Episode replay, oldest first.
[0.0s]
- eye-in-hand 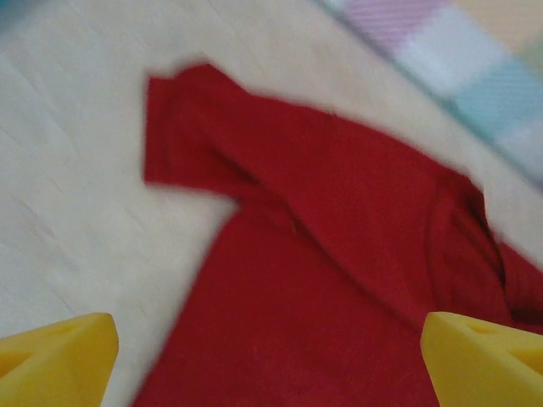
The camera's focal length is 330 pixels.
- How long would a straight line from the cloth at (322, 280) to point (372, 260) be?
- 0.05 m
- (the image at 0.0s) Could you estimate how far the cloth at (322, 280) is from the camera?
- 0.30 m
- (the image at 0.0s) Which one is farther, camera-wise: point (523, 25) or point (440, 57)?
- point (440, 57)
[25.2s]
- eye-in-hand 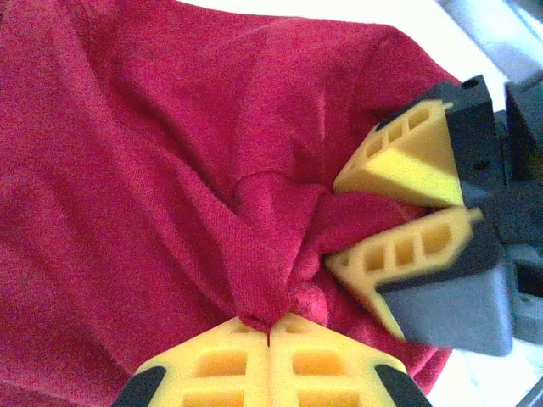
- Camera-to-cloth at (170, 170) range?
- 0.13 m
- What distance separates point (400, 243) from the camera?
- 0.11 m
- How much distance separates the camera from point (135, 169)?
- 0.13 m
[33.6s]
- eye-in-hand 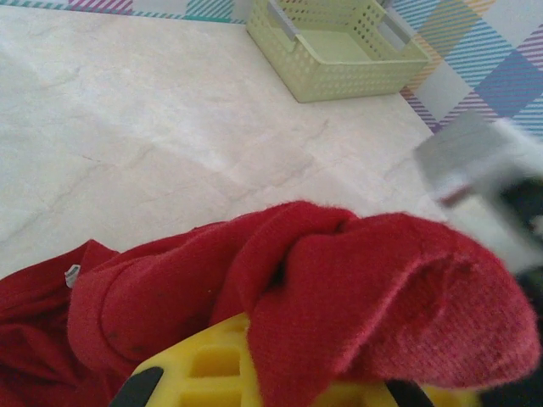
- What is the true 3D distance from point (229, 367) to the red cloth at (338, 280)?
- 0.04 m
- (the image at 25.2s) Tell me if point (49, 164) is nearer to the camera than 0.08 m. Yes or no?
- no
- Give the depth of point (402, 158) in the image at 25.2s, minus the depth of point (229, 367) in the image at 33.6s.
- 0.07 m
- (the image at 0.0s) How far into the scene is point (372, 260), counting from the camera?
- 0.31 m
